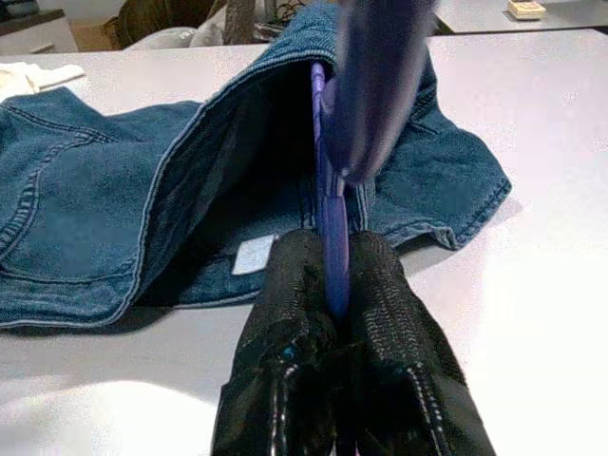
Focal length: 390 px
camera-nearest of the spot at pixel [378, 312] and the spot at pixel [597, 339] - the spot at pixel [378, 312]
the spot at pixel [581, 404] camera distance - 154 millimetres
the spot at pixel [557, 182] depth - 283 millimetres
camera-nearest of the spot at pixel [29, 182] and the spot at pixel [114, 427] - the spot at pixel [114, 427]
